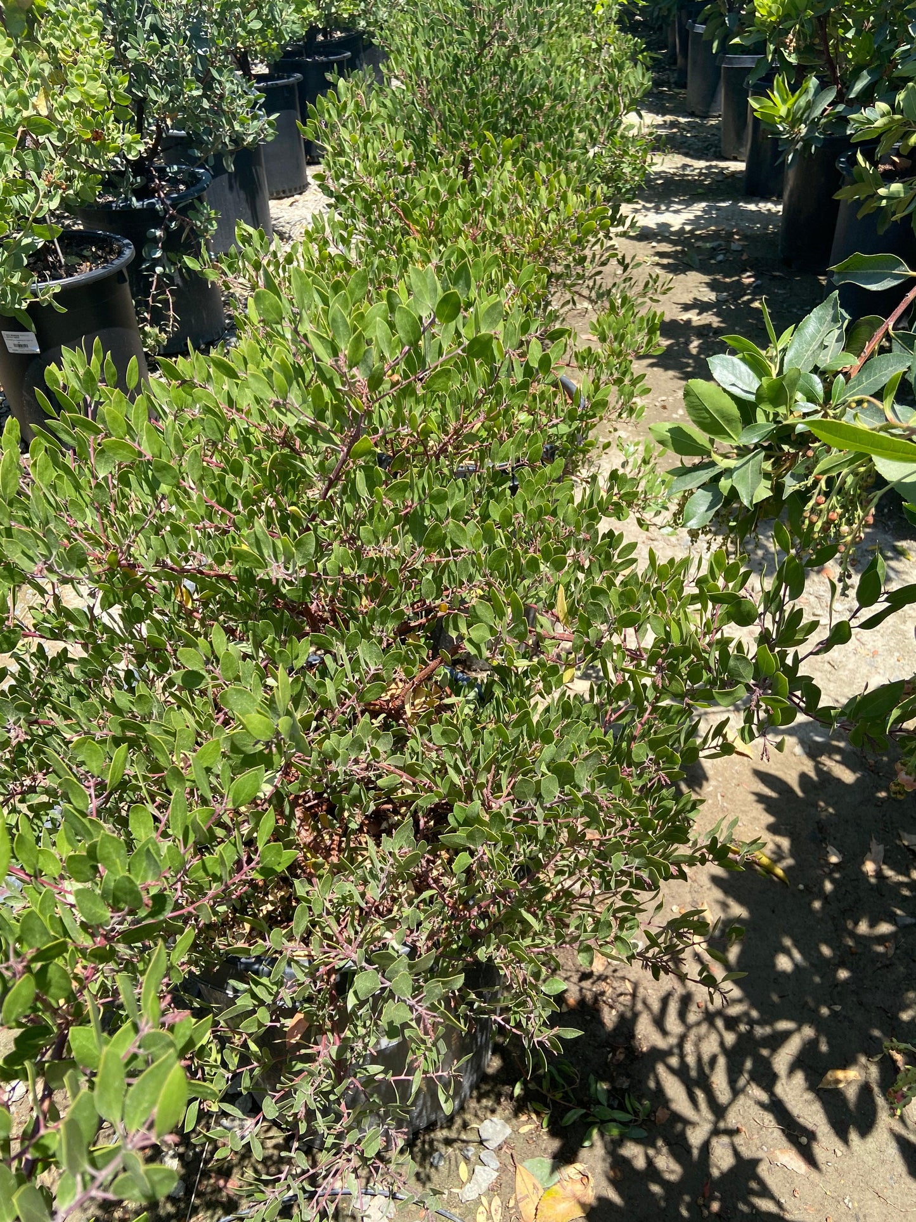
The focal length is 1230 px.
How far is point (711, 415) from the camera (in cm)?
113.8
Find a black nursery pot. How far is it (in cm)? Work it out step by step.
Position in the image: (186, 286)
Endpoints: (156, 171), (198, 347)
Apparent span = √((198 - 156)² + (347 - 171)²) = 181 px
Physical span ≈ 38.0 cm
Depth = focal length · physical span / apparent span = 1230 · 38.0 / 181 = 258.2 cm
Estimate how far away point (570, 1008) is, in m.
1.50
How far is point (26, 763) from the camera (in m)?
1.25
